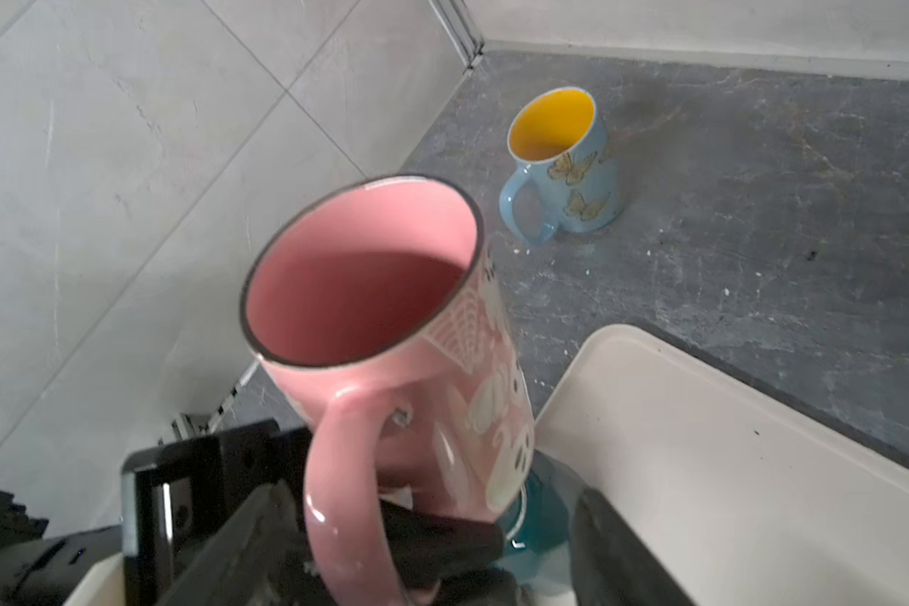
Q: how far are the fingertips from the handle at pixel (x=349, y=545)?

3.1 centimetres

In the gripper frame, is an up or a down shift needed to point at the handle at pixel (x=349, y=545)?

Down

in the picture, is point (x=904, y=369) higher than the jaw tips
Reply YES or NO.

YES

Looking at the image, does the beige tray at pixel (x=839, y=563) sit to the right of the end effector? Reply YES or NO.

YES

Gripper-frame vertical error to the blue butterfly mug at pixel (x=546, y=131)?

Down by 4.8 centimetres

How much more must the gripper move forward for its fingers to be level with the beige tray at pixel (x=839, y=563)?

10.9 centimetres

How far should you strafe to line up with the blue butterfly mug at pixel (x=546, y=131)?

Right by 12.6 centimetres

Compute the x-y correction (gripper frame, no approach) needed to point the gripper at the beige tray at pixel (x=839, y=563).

Right by 24.8 centimetres, down by 20.6 centimetres

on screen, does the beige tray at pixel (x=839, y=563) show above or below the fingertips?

Below

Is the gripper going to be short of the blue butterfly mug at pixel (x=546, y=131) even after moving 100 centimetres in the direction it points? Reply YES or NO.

NO

